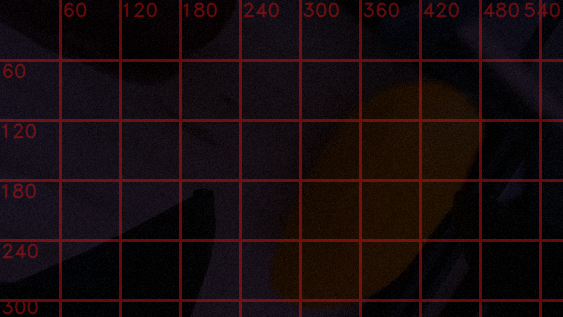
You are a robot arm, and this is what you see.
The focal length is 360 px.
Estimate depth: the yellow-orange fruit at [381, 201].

5.6 inches

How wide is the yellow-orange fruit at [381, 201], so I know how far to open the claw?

2.3 inches

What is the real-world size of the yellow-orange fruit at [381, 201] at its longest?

4.4 inches

